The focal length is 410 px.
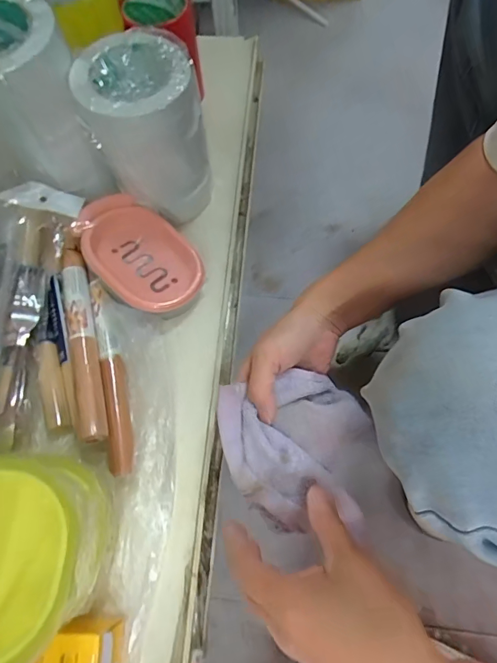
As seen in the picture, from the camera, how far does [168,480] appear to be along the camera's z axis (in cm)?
38.5

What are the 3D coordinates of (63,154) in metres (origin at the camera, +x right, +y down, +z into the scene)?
(-0.196, -0.187, 0.430)

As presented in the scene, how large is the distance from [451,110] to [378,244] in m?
0.21

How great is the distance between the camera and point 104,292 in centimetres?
44.8

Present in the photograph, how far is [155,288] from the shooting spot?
0.46 metres

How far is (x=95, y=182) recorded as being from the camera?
1.547 feet

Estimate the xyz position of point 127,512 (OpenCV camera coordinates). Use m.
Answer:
(-0.108, 0.161, 0.362)

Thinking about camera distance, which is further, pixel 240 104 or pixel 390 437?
pixel 240 104

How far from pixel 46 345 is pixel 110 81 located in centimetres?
26.9

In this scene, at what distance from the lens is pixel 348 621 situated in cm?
21.7

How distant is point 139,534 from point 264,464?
14.5cm

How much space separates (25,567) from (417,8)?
116.5 cm

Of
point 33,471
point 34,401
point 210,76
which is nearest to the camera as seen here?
point 33,471

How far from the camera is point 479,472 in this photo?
192mm

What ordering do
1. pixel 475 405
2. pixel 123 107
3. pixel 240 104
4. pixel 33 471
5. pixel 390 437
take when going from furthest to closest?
pixel 240 104 → pixel 123 107 → pixel 33 471 → pixel 390 437 → pixel 475 405

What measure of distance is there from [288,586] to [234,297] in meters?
0.33

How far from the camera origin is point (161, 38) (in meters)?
0.38

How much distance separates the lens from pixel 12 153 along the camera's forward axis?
418 millimetres

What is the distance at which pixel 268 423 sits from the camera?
334 millimetres

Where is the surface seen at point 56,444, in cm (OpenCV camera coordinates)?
(-19.4, 11.4, 41.1)

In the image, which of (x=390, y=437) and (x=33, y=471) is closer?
(x=390, y=437)

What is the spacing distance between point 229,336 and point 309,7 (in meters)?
0.78

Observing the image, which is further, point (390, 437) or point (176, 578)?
point (176, 578)
